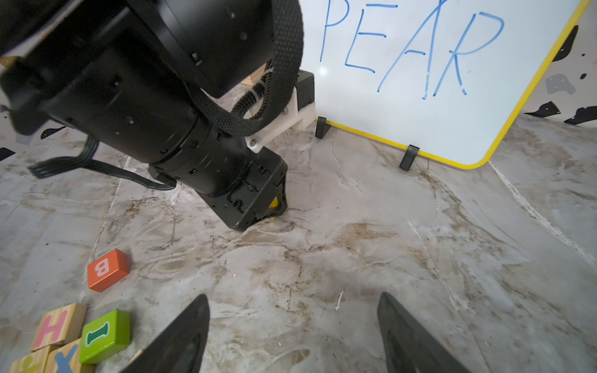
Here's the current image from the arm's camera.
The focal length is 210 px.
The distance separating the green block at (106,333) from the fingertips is 19.9cm.
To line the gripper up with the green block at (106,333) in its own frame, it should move 16.5cm left and 10.2cm down.
